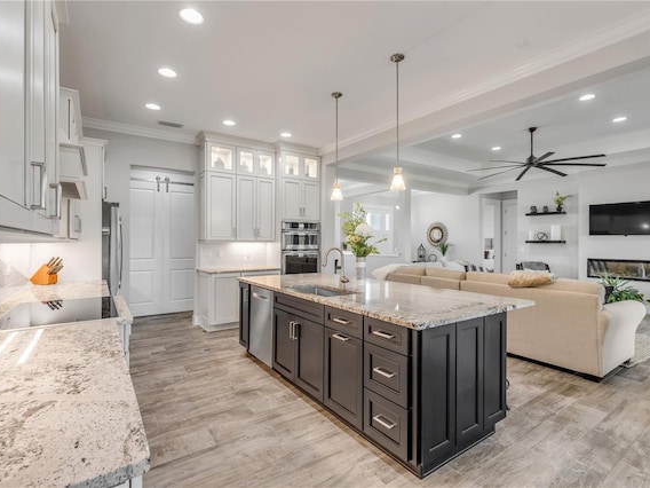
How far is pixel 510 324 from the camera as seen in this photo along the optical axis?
3747mm

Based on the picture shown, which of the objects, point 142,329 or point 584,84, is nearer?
point 584,84

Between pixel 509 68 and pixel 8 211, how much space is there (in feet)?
11.9

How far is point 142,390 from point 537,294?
151 inches

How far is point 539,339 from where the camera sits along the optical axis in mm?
3500

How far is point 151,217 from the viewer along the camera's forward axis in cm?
599

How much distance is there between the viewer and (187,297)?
6.28 m

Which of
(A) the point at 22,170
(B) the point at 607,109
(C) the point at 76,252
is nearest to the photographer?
(A) the point at 22,170

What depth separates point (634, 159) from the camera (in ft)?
19.5

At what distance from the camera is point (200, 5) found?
2.37 metres

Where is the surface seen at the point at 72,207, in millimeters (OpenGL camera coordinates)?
(-2161, 310, -2998)

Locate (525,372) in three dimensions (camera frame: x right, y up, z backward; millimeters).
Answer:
(1989, -1273, -3385)

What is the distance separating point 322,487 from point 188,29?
10.5 feet

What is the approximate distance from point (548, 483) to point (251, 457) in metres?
1.68

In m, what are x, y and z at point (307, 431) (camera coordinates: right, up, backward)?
(-0.12, -1.29, -2.38)

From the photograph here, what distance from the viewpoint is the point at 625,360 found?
135 inches

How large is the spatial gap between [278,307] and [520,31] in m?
2.96

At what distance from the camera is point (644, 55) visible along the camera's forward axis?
236cm

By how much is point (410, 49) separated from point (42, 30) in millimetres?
2573

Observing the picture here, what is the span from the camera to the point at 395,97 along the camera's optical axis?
12.5ft

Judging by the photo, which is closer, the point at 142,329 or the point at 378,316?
the point at 378,316

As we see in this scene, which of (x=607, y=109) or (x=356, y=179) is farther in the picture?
(x=356, y=179)

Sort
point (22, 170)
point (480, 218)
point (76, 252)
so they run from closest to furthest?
point (22, 170), point (76, 252), point (480, 218)
